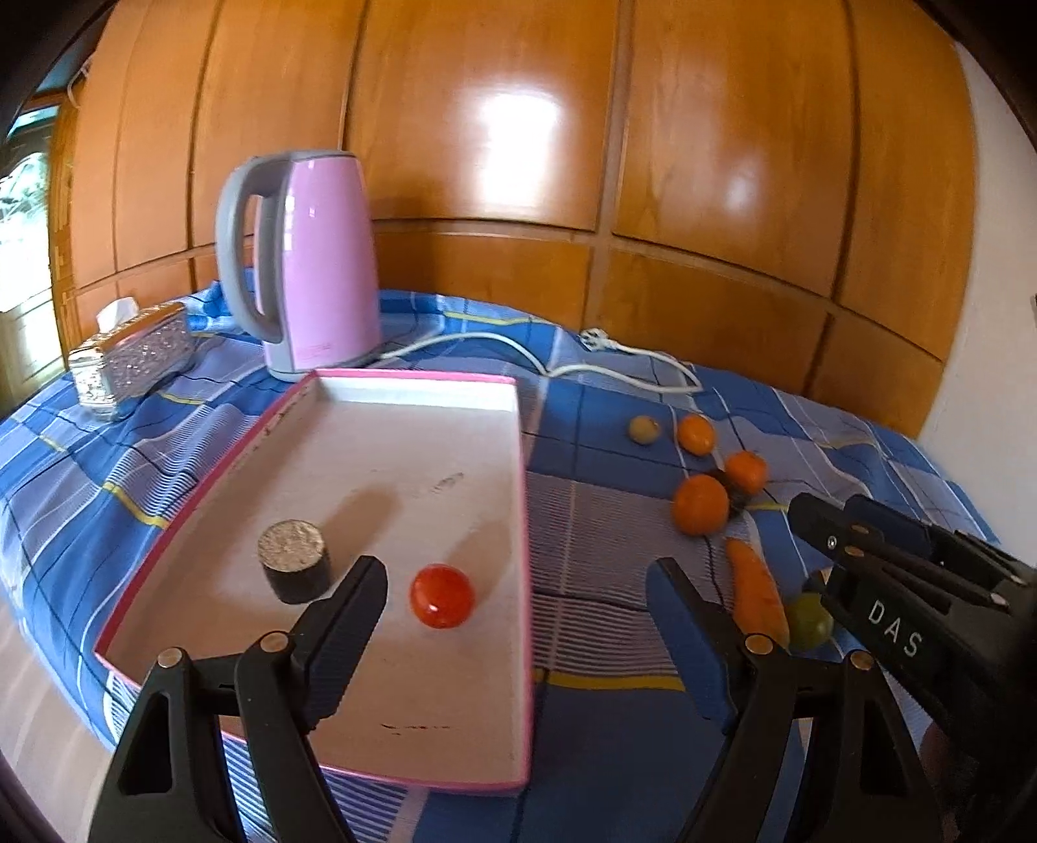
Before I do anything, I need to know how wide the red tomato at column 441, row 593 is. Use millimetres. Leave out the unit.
27
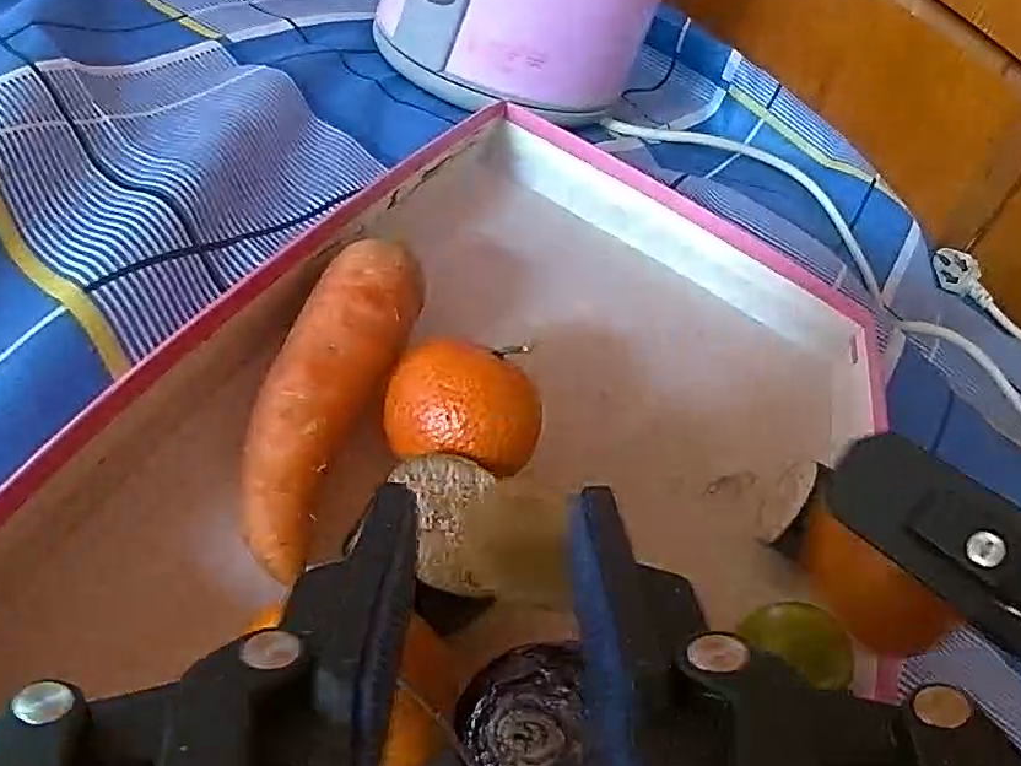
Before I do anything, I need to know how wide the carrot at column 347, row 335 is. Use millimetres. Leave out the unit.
24
